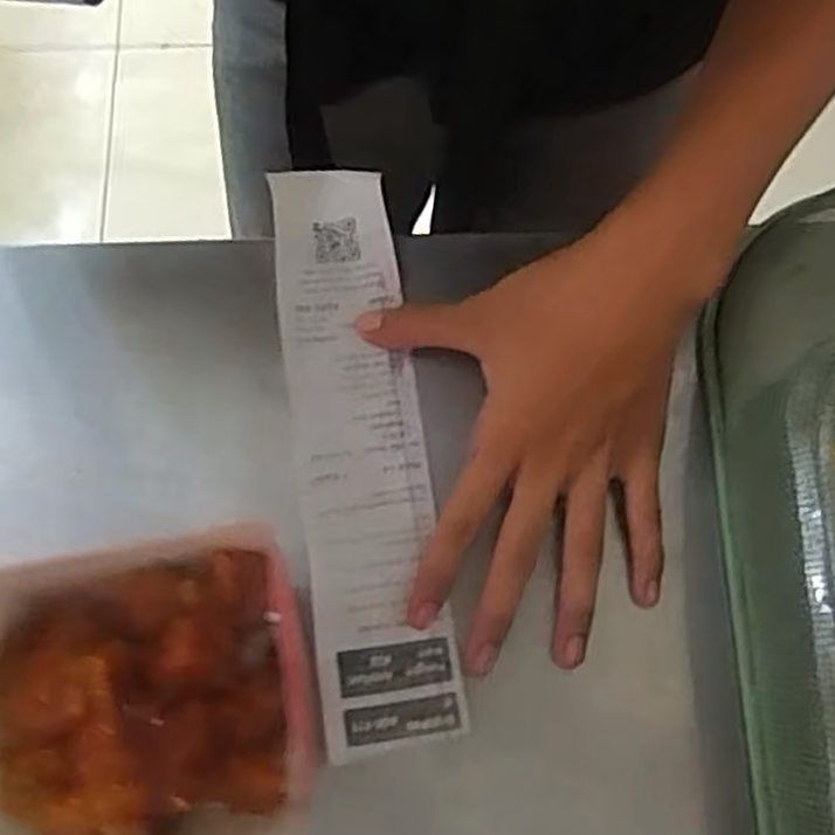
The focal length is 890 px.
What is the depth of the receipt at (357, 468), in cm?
37.4
